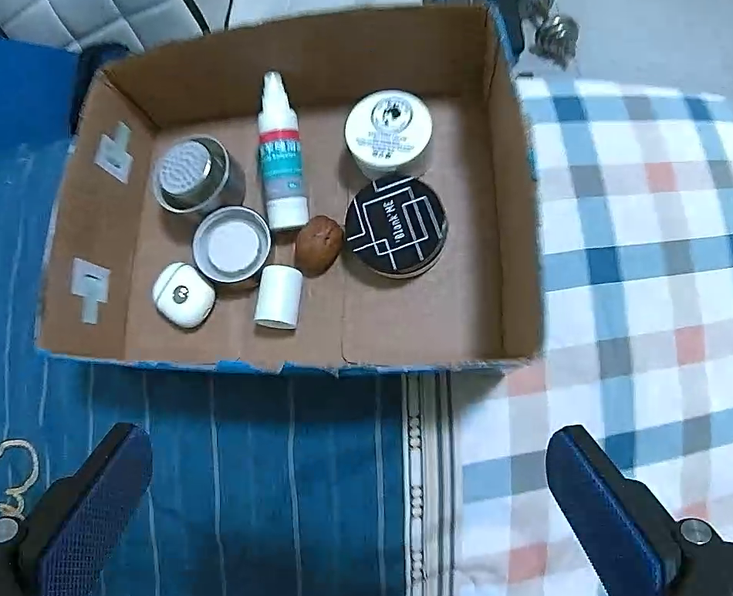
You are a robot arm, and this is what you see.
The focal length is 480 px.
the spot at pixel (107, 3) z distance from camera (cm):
69
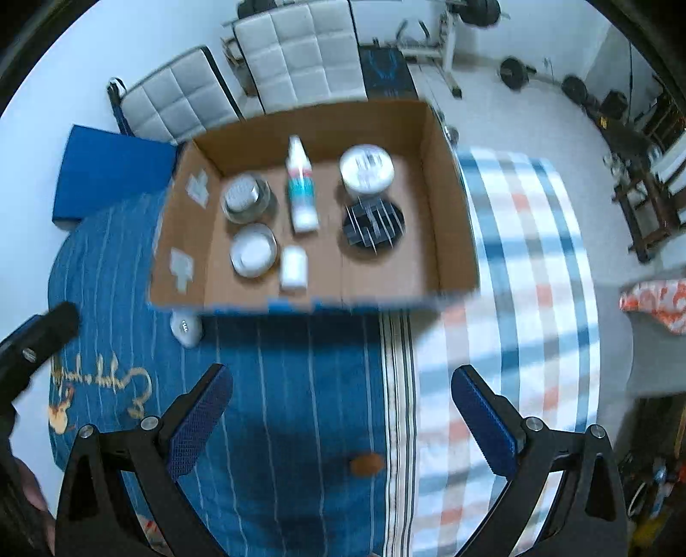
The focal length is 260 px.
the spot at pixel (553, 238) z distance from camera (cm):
29
